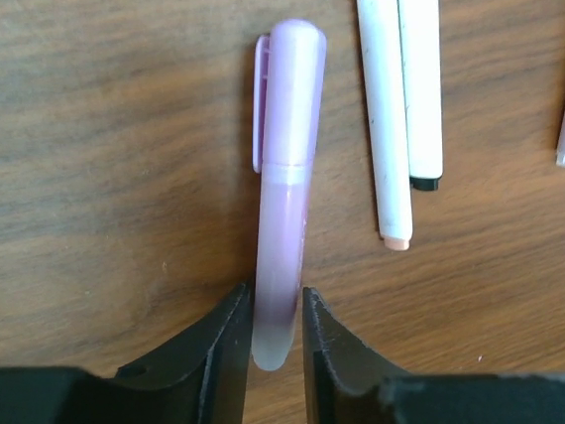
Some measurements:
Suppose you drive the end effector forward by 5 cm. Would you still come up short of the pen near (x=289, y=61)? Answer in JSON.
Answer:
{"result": false}
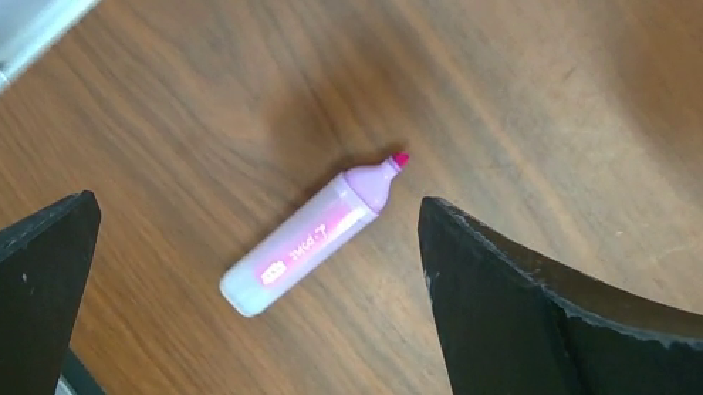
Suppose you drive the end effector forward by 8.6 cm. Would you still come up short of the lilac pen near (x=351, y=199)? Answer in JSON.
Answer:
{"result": false}
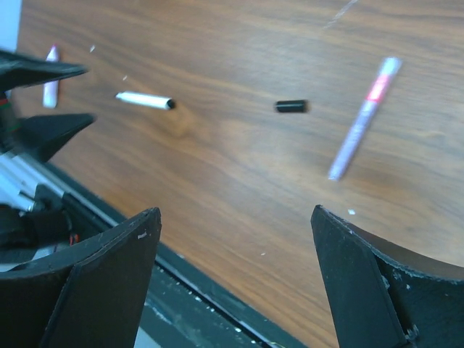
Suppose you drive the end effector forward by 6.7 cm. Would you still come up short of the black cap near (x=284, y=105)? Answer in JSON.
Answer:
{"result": true}
